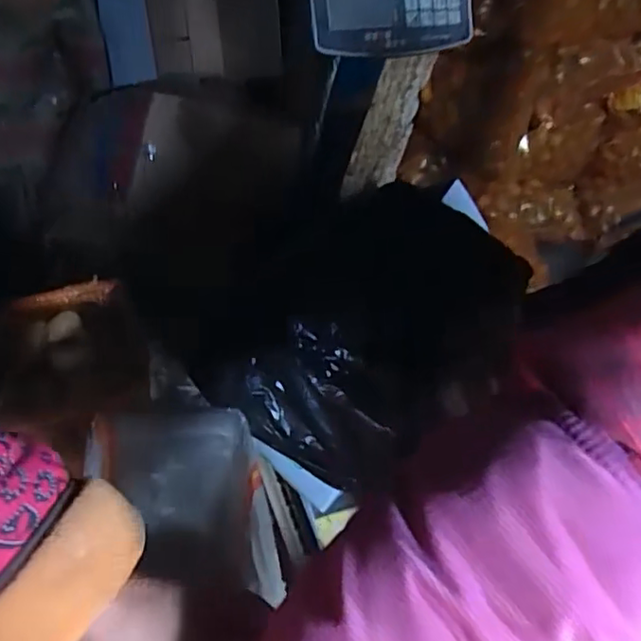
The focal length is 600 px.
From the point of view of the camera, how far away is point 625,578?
250 mm

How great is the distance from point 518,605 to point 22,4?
1.659 meters

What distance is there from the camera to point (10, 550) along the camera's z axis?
273 mm

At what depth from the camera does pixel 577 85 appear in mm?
1689

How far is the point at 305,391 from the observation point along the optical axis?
757mm

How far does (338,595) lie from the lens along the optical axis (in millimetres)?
255

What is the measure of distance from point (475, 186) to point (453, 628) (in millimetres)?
1688

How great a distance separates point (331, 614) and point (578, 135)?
187.9cm

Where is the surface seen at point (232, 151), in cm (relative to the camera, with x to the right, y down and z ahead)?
(-20.9, -39.5, 135.3)

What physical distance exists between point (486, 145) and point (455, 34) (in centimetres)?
92.0

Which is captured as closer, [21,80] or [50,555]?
[50,555]

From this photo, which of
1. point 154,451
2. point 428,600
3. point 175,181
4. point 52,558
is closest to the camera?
point 428,600

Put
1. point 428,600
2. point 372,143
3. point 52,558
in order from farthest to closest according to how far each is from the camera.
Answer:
point 372,143 → point 52,558 → point 428,600

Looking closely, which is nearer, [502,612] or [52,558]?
[502,612]

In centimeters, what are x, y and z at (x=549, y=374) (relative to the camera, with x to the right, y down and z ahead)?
(9.7, 2.3, 27.6)

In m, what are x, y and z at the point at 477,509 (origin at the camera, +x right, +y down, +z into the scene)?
(0.059, 0.073, 0.247)

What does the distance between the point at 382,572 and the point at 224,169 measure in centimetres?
125.1

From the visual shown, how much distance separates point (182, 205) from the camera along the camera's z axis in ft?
4.716

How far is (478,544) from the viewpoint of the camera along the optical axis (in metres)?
0.246

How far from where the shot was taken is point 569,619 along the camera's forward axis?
9.10 inches

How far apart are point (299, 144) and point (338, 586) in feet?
3.868

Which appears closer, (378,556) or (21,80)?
(378,556)

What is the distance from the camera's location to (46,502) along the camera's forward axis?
0.291 meters
